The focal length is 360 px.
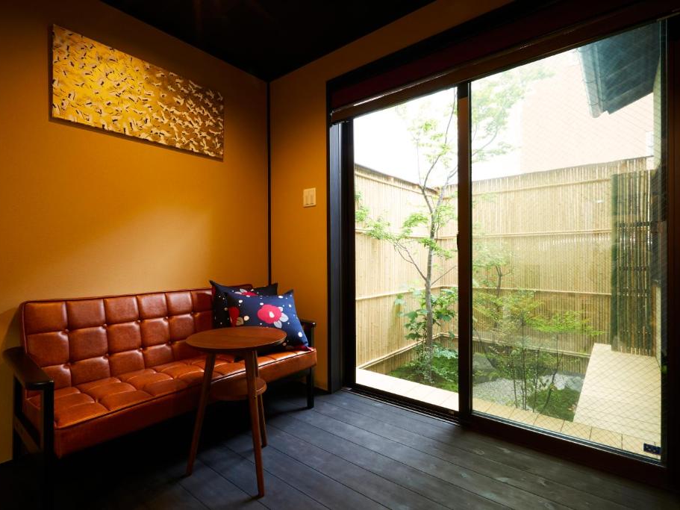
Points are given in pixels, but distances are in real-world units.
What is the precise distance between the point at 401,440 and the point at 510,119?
6.26 feet

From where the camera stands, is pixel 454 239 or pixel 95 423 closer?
pixel 95 423

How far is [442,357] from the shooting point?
9.95 ft

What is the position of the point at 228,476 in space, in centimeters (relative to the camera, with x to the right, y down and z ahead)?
(-52, 104, 167)

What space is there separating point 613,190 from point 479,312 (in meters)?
0.90

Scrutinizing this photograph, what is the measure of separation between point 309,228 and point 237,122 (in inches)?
40.4

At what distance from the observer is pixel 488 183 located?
209 cm

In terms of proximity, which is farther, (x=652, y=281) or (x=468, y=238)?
(x=468, y=238)

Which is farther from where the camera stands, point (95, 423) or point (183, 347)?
point (183, 347)

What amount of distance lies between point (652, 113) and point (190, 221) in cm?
269

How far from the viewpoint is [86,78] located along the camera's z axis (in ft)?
6.55

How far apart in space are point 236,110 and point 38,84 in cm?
127

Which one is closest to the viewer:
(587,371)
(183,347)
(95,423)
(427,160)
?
(95,423)

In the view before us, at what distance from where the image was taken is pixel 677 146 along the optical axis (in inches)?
61.9

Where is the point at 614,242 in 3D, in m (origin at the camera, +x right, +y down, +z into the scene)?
(1.33, -0.06, 1.75)

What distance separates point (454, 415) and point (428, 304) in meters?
1.01

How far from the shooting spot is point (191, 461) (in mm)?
1673

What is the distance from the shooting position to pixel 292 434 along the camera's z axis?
2.06 metres

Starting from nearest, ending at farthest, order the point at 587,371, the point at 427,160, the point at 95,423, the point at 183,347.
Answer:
1. the point at 95,423
2. the point at 587,371
3. the point at 183,347
4. the point at 427,160

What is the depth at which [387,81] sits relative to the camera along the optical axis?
236cm

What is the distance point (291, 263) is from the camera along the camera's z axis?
2.94m

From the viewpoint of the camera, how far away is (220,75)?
2.74 meters

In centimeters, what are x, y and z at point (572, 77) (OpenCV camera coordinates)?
(121, -93, 188)
